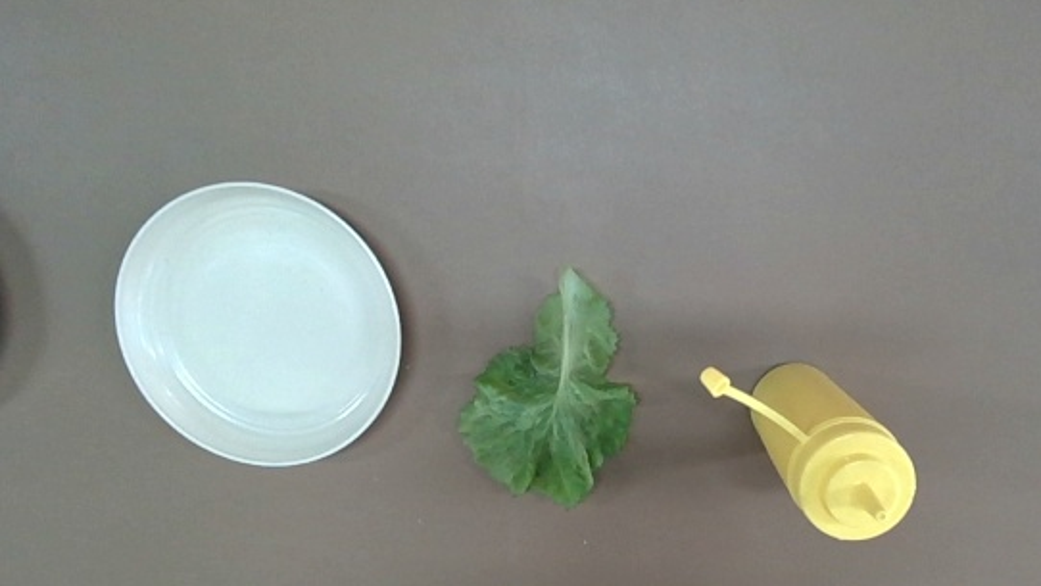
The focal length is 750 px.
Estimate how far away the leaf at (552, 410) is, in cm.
55.3
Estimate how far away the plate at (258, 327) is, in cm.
50.3
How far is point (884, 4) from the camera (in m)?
0.48
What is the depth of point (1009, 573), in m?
0.58
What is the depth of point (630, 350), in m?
0.54
